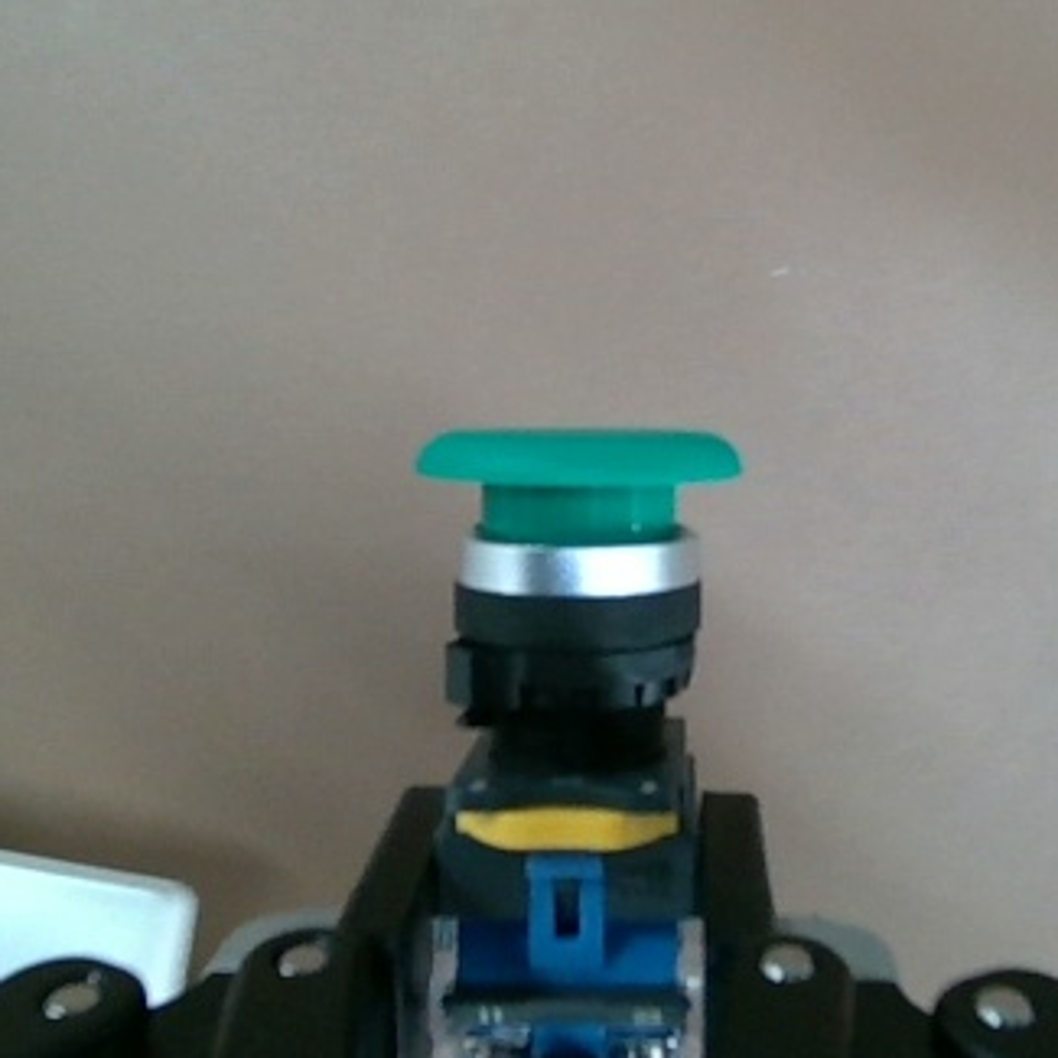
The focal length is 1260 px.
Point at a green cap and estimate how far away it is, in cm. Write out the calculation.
Pixel: (555, 486)
Edges: (579, 431), (579, 545)
Span in the image = 545 - 431 = 114 px
Physical span ≈ 1.3 cm
Distance from the camera = focal length * physical span / span in the image = 1260 * 1.3 / 114 = 14.4 cm
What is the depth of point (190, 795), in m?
0.355
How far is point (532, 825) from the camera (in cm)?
13.2
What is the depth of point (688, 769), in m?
0.149
